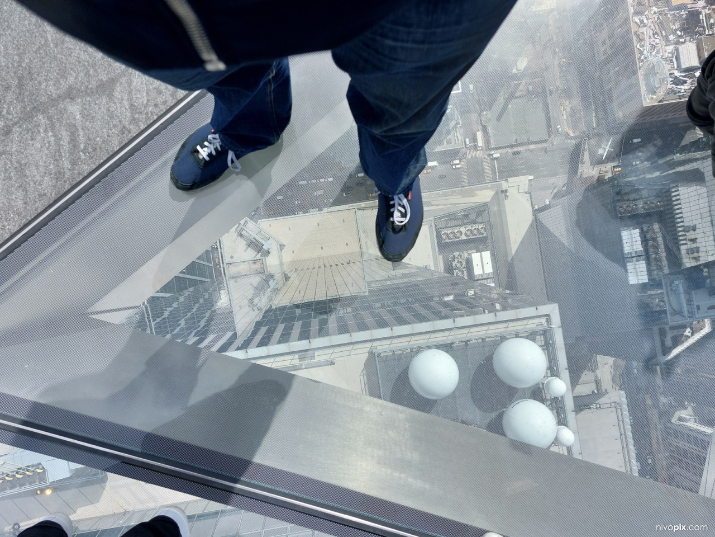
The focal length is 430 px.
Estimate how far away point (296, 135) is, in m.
1.08
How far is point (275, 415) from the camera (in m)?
0.99
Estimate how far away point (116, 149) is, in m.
1.21
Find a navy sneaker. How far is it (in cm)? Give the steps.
Pixel: (399, 222)
Endpoints: (389, 260), (415, 179)
Size in pixels = √((415 - 389)² + (260 - 179)²) = 85 px
True size ≈ 19.5 cm
Depth = focal length × true size / size in pixels = 430 × 19.5 / 85 = 98.6 cm
